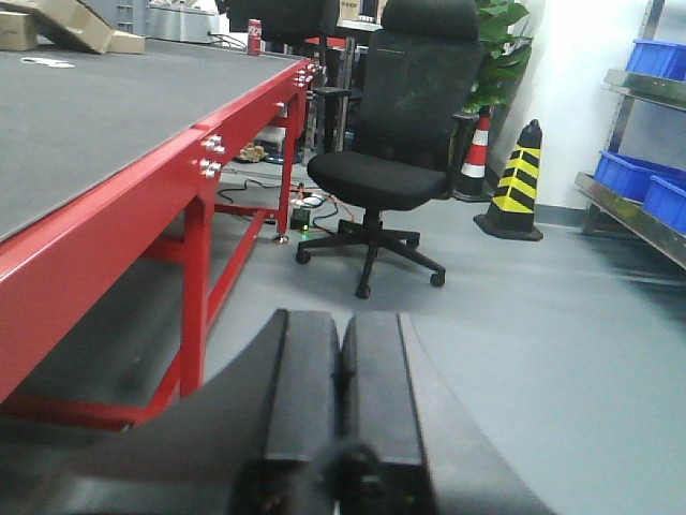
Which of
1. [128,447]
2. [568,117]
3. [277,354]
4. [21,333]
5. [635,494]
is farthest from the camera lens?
[568,117]

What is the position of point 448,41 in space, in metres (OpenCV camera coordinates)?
(0.466, -0.762, 2.103)

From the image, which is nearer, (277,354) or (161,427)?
(161,427)

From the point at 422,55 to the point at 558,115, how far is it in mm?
1211

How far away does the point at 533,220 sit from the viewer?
2919 mm

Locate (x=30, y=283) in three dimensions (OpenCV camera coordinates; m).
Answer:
(-0.224, 0.037, 0.398)

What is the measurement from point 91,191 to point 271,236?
196.6cm

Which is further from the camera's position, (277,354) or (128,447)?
(277,354)

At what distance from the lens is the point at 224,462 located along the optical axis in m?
0.07

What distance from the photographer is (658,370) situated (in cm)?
182.6

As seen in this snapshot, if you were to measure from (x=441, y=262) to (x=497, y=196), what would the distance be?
743mm

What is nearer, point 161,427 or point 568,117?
point 161,427

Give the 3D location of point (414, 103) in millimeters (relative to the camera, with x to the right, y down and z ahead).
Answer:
(342, -533, 2166)

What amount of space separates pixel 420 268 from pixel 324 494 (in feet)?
7.82

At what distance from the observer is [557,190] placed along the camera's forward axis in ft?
10.03

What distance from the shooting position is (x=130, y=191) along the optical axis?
1.903 feet

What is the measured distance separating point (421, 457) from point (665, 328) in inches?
97.28

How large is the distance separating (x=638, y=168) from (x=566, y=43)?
2.599ft

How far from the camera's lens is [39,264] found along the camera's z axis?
1.337 ft

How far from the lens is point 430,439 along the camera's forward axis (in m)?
0.08

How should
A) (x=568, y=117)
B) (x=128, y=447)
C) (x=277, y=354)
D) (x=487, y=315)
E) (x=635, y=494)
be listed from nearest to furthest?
(x=128, y=447), (x=277, y=354), (x=635, y=494), (x=487, y=315), (x=568, y=117)

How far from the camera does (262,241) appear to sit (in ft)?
8.05

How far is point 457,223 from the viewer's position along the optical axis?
10.293 feet
